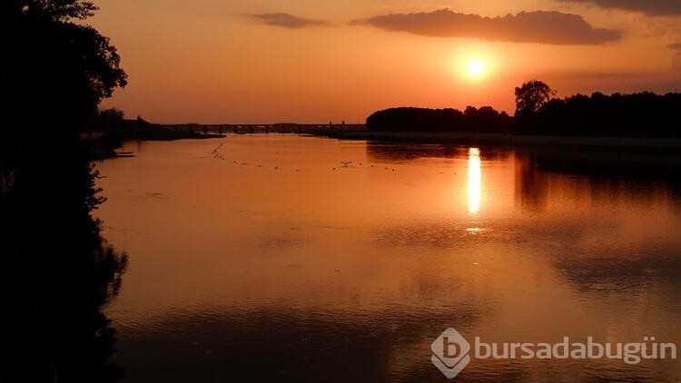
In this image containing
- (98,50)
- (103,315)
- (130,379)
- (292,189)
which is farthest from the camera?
(292,189)

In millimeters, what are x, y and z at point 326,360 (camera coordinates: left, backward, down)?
(215, -11383, 2590)

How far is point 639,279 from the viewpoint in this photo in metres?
16.7

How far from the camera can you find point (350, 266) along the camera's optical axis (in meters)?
18.2

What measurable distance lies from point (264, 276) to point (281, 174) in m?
31.5

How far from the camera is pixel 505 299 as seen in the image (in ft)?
49.2

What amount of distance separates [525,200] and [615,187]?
29.3 ft

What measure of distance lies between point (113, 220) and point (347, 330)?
50.2ft

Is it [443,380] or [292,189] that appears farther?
[292,189]

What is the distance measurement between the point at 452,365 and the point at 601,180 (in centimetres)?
3601

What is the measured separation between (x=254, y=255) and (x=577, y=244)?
30.3ft

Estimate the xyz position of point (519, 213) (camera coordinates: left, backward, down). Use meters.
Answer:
(-6.81, -28.28, 0.85)

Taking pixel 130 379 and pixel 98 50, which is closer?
pixel 130 379

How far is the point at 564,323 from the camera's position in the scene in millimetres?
13367

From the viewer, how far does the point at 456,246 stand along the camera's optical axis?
2083 cm

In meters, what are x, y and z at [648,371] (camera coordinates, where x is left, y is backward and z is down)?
(-4.56, -11.00, 2.66)

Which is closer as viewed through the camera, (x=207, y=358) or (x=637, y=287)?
(x=207, y=358)

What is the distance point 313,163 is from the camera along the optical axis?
204 feet

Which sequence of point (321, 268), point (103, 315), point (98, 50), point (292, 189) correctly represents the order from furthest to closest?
point (292, 189) > point (98, 50) > point (321, 268) > point (103, 315)

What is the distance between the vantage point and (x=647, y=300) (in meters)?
14.8

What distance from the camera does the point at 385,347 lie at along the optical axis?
471 inches

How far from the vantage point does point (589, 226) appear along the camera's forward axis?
24922mm

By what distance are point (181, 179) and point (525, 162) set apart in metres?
33.2
